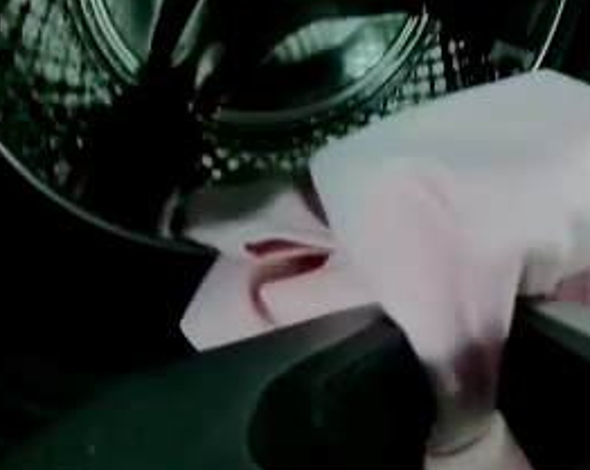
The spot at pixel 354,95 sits 19.7 in from the camera.
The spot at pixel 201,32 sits 17.1 in from the camera.
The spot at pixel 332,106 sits 19.9 in from the camera.
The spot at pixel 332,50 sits 18.1 in from the camera.
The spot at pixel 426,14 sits 16.4 in from the camera.
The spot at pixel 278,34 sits 17.5 in from the camera.
